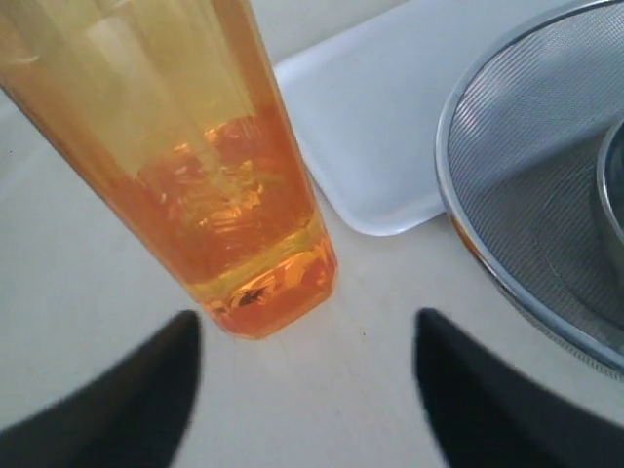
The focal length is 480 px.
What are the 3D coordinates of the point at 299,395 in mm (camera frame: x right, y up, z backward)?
(-6, -91, -241)

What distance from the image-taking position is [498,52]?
24.5 cm

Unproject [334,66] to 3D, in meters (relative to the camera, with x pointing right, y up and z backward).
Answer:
(0.019, 0.119, -0.388)

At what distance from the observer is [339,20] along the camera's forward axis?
16.88 inches

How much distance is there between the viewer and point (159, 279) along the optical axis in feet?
0.979

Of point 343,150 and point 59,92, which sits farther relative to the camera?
point 343,150

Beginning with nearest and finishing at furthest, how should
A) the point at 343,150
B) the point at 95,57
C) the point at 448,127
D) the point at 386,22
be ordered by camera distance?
1. the point at 95,57
2. the point at 448,127
3. the point at 343,150
4. the point at 386,22

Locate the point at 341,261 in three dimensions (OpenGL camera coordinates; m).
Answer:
(0.018, -0.028, -0.282)

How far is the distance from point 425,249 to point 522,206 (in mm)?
58

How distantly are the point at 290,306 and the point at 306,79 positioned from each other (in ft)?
0.677

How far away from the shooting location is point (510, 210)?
0.883ft

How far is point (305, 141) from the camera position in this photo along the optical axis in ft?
1.129

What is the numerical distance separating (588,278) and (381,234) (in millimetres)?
107

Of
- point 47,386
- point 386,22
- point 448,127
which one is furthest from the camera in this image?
point 386,22

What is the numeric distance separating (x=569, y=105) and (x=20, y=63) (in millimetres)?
273

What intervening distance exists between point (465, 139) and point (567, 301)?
0.092 meters

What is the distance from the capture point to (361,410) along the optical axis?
0.761 feet

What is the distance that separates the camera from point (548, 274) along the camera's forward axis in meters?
0.244

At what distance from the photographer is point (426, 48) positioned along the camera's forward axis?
37.9 cm

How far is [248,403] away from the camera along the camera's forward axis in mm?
244

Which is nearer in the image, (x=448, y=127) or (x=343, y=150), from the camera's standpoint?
(x=448, y=127)

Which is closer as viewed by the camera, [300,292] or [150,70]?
[150,70]

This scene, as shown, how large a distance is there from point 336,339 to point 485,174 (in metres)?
0.123
